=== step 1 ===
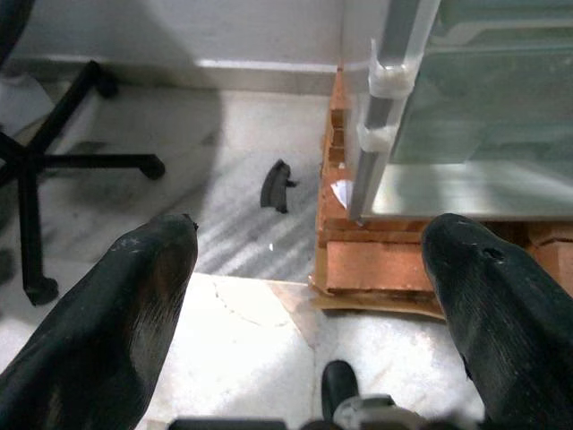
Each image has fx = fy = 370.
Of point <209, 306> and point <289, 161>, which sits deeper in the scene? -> point <289, 161>
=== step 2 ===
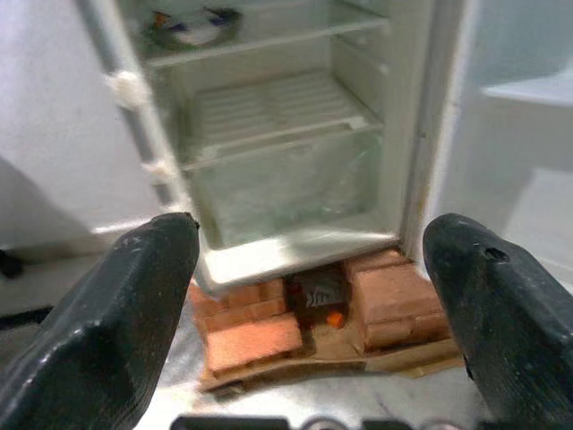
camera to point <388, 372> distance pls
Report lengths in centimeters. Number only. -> 79.3
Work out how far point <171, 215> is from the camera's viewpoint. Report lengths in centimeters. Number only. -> 9.3
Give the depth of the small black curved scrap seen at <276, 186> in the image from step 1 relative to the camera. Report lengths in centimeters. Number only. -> 83.2
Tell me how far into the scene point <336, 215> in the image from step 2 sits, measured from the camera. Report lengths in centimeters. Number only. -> 80.7
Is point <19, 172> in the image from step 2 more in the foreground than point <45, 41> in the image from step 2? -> No.
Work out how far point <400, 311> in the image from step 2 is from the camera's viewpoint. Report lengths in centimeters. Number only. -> 72.8
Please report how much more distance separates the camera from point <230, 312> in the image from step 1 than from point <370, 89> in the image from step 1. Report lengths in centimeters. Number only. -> 45.6
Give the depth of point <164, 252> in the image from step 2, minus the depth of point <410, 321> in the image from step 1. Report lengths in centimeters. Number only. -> -61.9
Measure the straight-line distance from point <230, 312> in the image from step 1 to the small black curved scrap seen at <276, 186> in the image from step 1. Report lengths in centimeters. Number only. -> 29.7
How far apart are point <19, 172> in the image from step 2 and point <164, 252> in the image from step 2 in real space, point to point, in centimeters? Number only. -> 111.7
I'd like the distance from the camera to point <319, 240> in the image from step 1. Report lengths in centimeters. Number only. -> 72.0
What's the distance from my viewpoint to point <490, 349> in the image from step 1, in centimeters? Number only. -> 7.1
